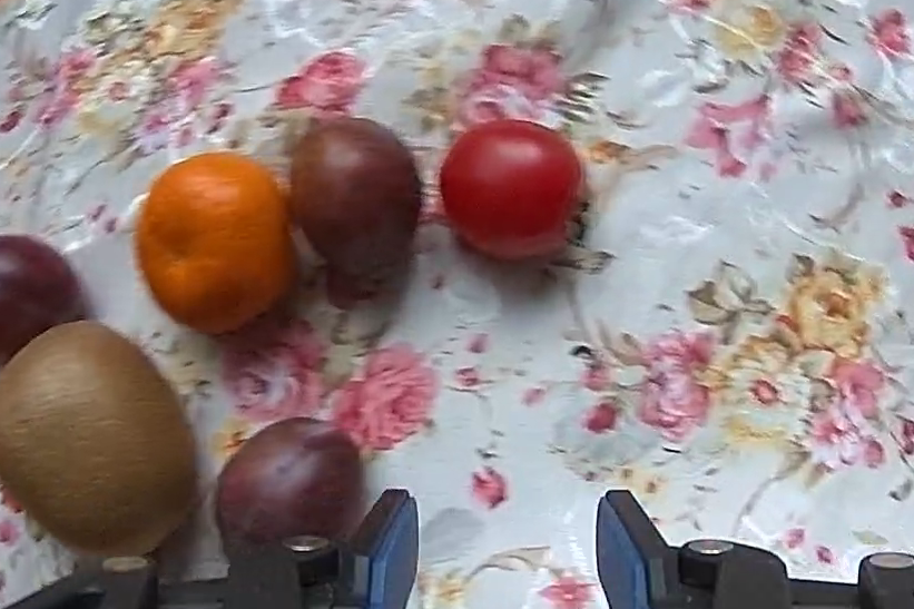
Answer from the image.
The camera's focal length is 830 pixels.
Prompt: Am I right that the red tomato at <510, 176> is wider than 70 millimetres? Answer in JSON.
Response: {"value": false}

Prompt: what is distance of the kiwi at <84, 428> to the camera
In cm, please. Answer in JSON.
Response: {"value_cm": 16.2}

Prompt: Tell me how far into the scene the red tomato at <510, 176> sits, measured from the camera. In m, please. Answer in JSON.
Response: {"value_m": 0.186}

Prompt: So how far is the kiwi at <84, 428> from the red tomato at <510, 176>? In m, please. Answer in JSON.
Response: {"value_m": 0.110}

